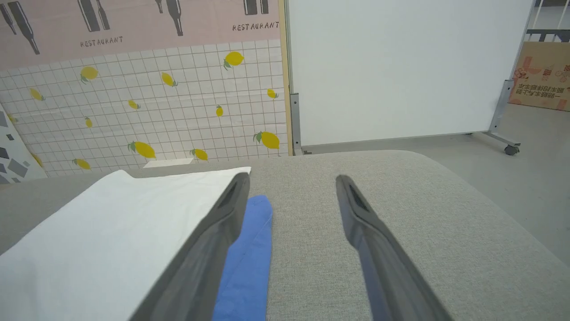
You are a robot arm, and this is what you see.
farther item, the point at column 180, row 62 vs the point at column 116, row 219: point at column 180, row 62
camera range to the point at column 330, row 47 (inches): 39
farther from viewpoint the point at column 448, row 107 vs the point at column 178, row 215: point at column 448, row 107
camera range to the point at column 384, row 51 (inches): 40
sensor-to-point at column 404, row 67 distance (inches): 41
